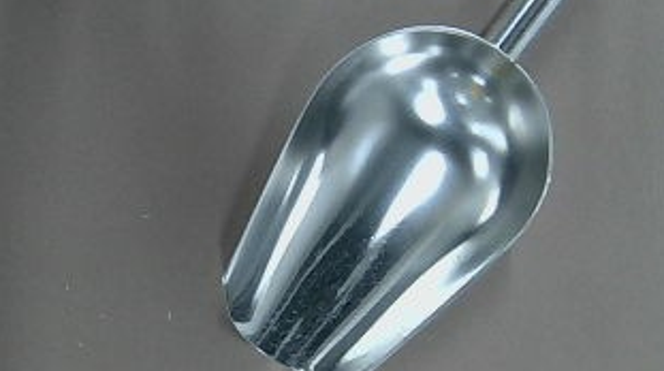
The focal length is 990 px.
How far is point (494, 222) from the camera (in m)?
0.389
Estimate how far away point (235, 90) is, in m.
0.411
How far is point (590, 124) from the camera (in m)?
0.419
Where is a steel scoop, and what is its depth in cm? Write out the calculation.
Location: (408, 178)
Edge pixels: (358, 48), (550, 150)
Span in pixels = sqrt((550 - 358)^2 + (150 - 48)^2) = 217 px
True span: about 8.4 cm
Depth = focal length * true span / span in pixels = 990 * 8.4 / 217 = 38.3 cm
